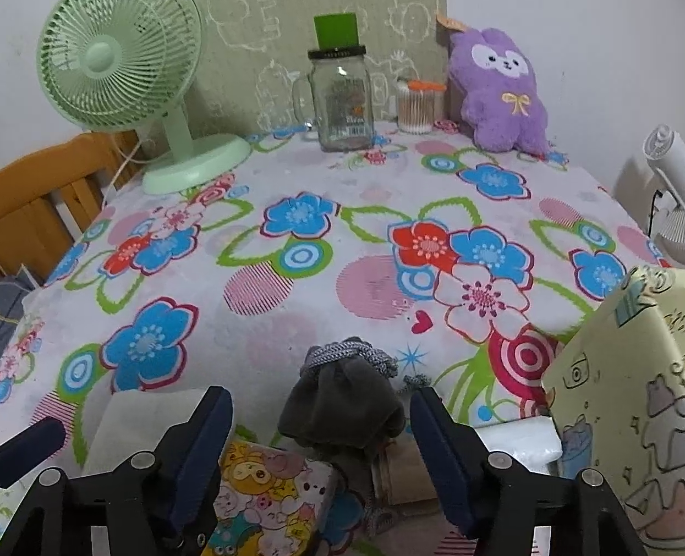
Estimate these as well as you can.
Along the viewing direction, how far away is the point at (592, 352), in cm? around 11.1 cm
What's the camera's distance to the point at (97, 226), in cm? around 36.9 cm
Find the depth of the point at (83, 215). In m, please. around 0.574 m
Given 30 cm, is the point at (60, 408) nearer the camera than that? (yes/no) yes
